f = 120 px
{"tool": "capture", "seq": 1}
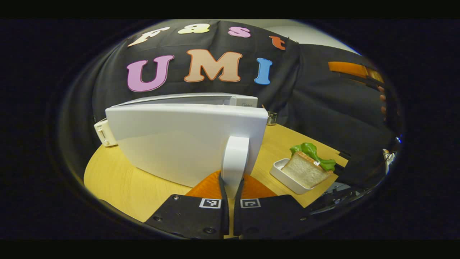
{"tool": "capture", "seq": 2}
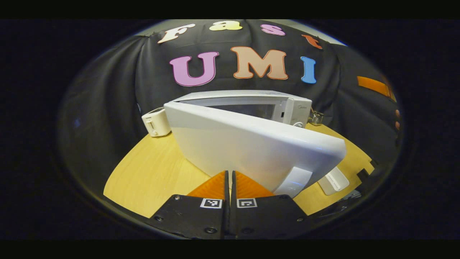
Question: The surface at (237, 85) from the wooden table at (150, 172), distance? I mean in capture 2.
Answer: 636 mm

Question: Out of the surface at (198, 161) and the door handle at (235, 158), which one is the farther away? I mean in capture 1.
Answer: The surface at (198, 161)

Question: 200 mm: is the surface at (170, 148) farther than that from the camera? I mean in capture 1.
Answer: No

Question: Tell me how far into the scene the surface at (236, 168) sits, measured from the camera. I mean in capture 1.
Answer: 109 mm

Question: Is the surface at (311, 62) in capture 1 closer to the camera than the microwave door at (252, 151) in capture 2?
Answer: No

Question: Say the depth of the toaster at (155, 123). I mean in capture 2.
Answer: 480 mm

